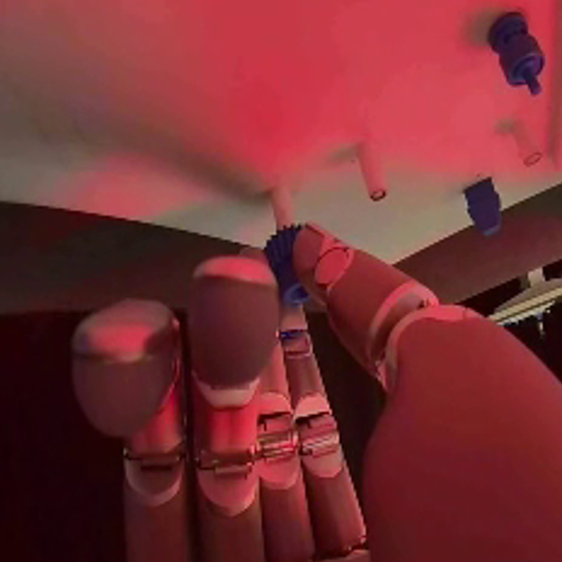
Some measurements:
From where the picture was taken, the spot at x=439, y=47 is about 92 millimetres away.
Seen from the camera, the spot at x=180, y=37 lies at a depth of 78 millimetres.
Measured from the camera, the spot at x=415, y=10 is 80 millimetres away.
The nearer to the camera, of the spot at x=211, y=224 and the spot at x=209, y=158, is the spot at x=209, y=158.
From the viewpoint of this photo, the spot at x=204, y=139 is 113 millimetres away.
